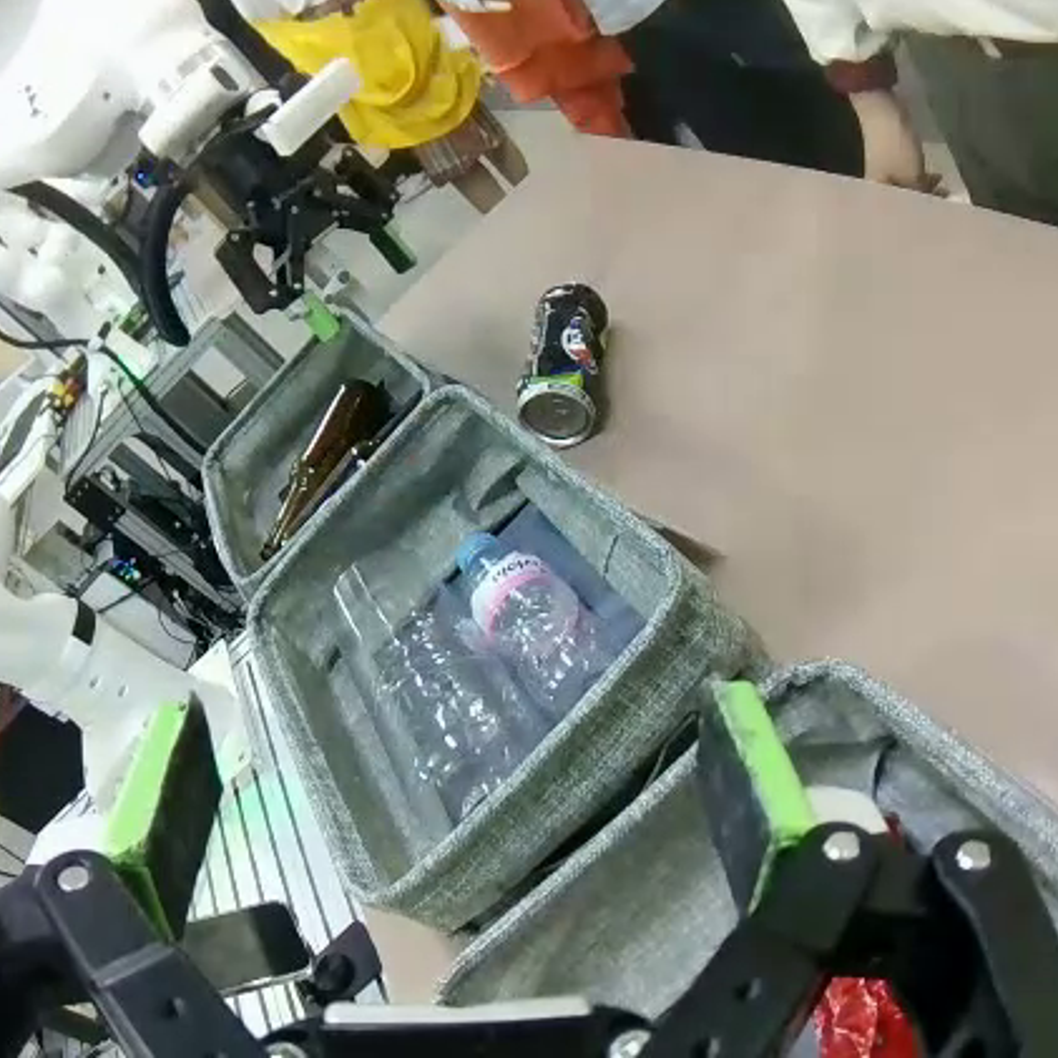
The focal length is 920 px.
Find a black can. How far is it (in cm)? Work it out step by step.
Position in the image: (561, 390)
Opposite edges: (530, 363), (603, 367)
Apparent span = √((603 - 530)² + (367 - 363)²) = 73 px
True span ≈ 5.3 cm
Distance from the camera = focal length · true span / apparent span = 920 · 5.3 / 73 = 66.8 cm
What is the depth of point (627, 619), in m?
0.503
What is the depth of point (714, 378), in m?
0.598
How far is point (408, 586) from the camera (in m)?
0.638
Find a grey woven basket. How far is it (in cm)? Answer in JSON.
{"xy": [461, 466], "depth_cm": 63.2}
